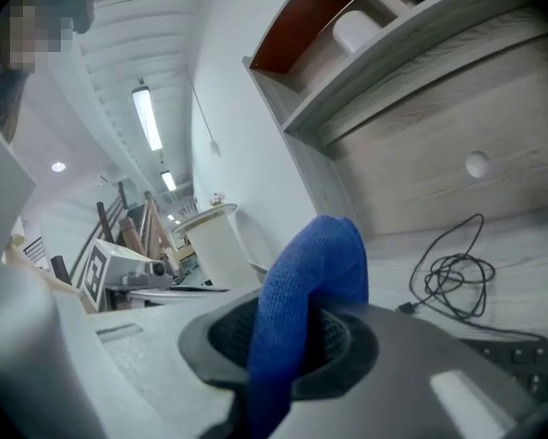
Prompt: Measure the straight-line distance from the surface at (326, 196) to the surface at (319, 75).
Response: 32.5 cm

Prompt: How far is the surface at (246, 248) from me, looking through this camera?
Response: 174.8 cm

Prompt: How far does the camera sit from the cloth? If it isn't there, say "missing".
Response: 8.0 cm

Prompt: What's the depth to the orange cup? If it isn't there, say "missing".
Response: missing

